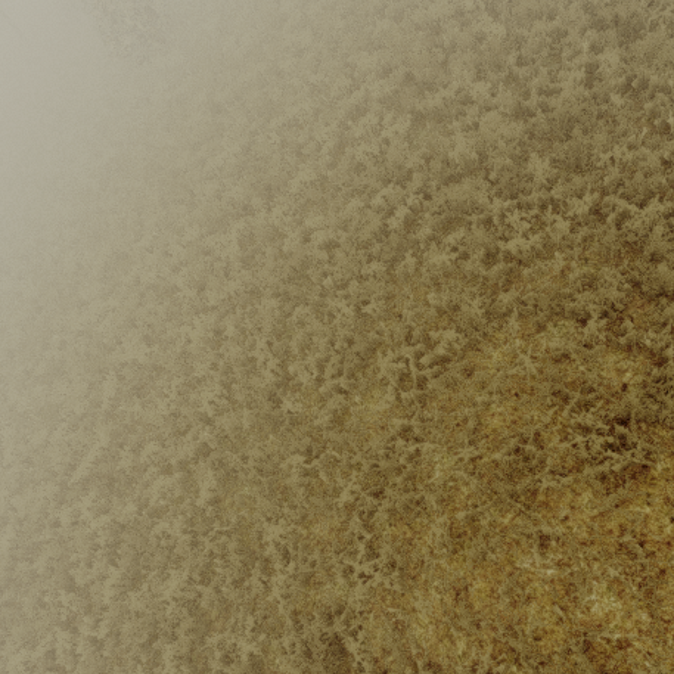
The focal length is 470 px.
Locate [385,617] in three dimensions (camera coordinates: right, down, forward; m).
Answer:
(0.68, 3.93, 6.59)

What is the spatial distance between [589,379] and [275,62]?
12556 mm

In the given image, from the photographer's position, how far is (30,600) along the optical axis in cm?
919

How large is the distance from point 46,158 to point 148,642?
19.4m

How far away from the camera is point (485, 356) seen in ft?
24.6

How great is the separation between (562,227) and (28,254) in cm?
1730

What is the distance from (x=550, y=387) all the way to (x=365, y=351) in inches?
119

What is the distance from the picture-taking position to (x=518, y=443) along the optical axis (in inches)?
265

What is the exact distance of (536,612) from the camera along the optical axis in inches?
230

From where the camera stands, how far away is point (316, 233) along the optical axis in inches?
395

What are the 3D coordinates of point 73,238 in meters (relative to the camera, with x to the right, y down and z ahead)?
(-8.72, -3.25, 15.43)

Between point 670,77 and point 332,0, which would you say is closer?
point 670,77

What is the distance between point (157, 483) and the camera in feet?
29.3

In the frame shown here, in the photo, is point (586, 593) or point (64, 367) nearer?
point (586, 593)

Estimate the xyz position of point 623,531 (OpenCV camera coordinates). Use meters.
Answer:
(3.48, 2.37, 5.79)

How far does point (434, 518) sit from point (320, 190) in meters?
7.32

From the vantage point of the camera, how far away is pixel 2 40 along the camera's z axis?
34882 millimetres

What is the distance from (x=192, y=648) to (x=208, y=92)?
1553cm

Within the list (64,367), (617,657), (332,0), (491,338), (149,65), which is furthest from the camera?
(149,65)

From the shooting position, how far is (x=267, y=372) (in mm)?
8595

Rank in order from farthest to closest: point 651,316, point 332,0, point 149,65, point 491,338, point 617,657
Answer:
point 149,65, point 332,0, point 491,338, point 651,316, point 617,657

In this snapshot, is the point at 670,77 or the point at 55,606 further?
the point at 55,606

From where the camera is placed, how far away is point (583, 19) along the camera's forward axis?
29.8ft
